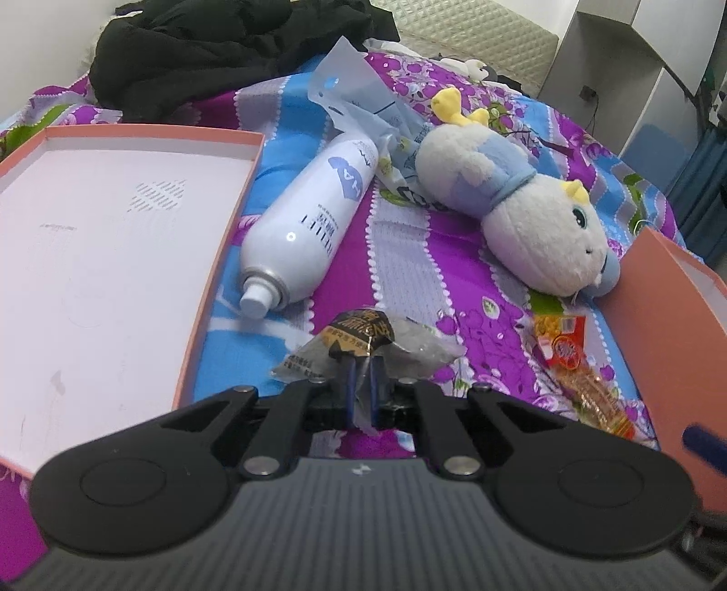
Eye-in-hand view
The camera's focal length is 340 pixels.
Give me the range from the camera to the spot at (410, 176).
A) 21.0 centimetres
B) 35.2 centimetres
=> B)
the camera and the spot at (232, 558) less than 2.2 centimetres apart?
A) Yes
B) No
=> B)
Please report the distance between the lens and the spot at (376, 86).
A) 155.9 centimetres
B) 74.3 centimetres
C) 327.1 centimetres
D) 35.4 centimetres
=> D)
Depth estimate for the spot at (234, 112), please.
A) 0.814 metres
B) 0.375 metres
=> B)
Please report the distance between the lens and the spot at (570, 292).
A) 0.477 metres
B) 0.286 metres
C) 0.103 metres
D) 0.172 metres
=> B)
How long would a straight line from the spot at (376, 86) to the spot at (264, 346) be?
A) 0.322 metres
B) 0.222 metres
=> A)
